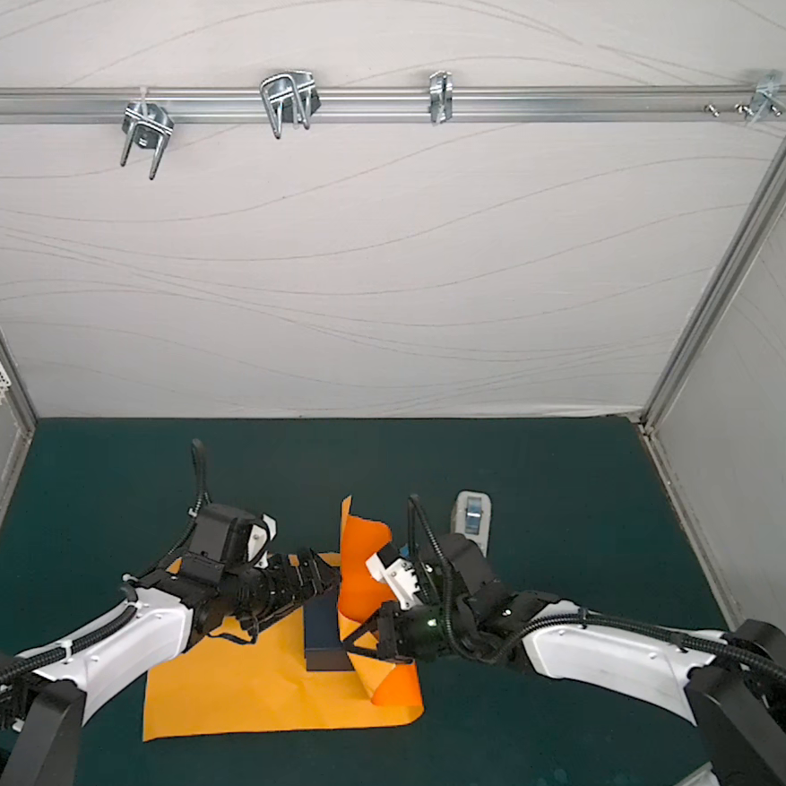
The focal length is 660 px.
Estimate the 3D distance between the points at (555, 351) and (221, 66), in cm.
71.4
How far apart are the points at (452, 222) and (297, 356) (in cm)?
33.5
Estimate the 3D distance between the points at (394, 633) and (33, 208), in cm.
78.7
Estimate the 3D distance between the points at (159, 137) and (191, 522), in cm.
48.1
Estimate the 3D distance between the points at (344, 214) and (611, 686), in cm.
72.4
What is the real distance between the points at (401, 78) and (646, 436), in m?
0.804
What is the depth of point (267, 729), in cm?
86.4
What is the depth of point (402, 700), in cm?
83.1
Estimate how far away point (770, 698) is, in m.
0.518
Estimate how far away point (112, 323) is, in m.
1.094
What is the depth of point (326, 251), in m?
1.007
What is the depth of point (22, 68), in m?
0.821
